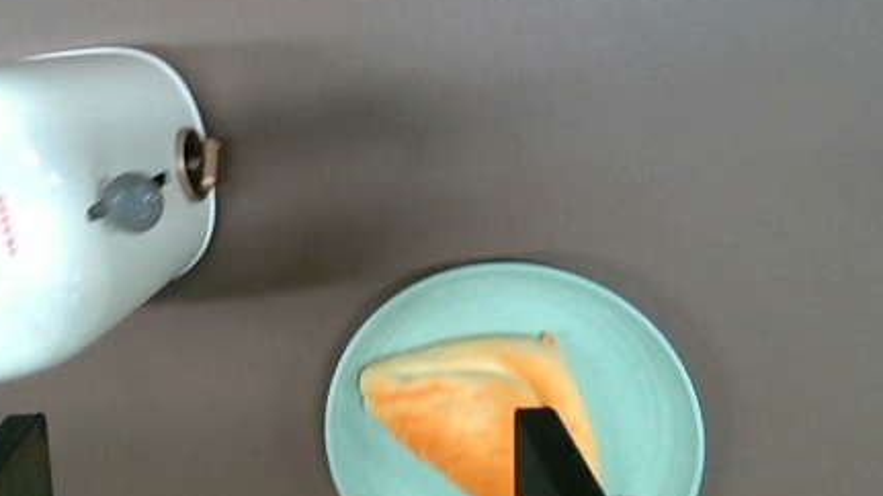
[request] remaining gripper advance to the toaster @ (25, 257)?
[reply] About 0.144 m along the axis.
[request] Do we move right or left to line up with the toaster?
[reply] My answer: left.
[request] Say whether the arm needs to shift left or right to align with the green plate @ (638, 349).
[reply] Right, that's it.
[request] find the forward offset of the green plate from the fingertips along the tool axis
[reply] Estimated 0.256 m.
